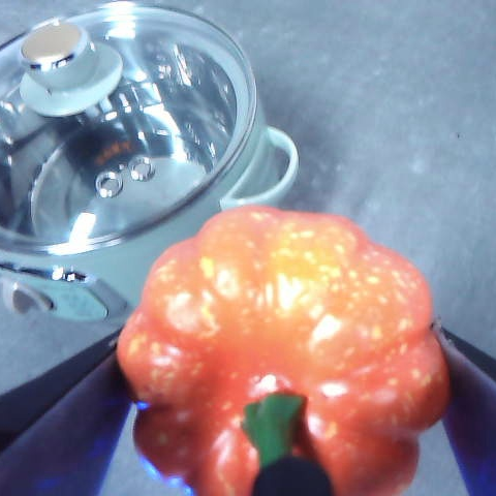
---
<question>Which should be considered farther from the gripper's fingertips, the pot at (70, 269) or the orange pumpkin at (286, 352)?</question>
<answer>pot</answer>
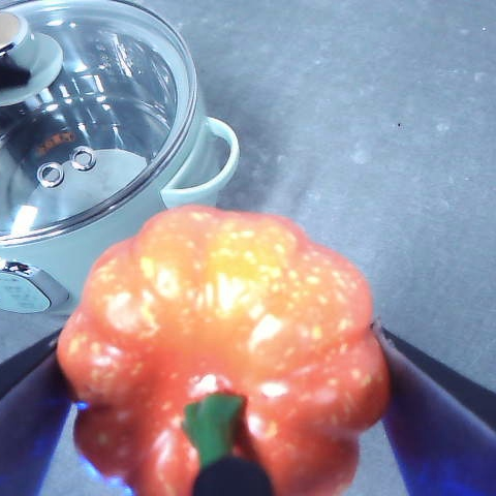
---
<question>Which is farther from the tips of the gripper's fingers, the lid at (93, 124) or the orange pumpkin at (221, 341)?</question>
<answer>lid</answer>
